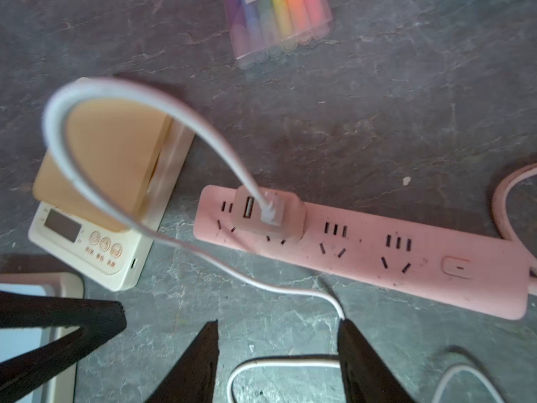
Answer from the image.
- If the camera image were accidentally flipped horizontally once, which side of the gripper would the power strip be on, right or left?
Options: right | left
- left
- Going to the power strip and then back again, does the gripper move leftward first, in the camera's view?
Options: yes | no
- no
